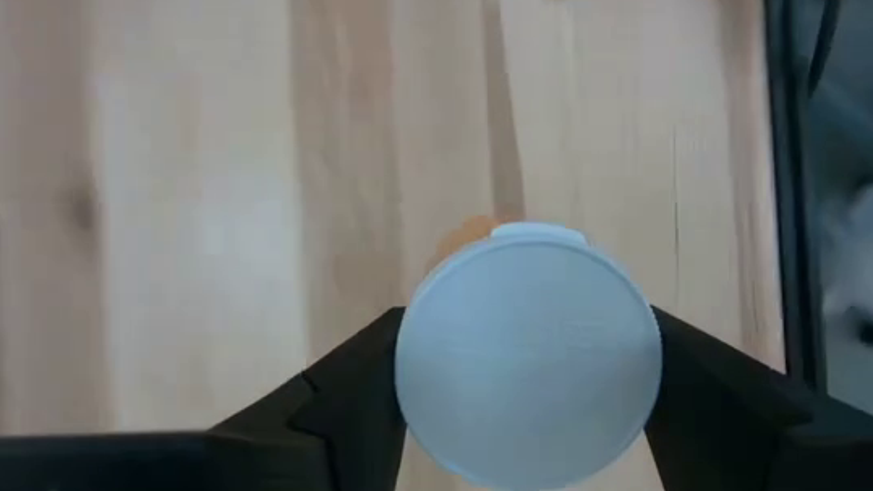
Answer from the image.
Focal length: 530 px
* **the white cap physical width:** 4.5 cm
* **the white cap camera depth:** 8.7 cm
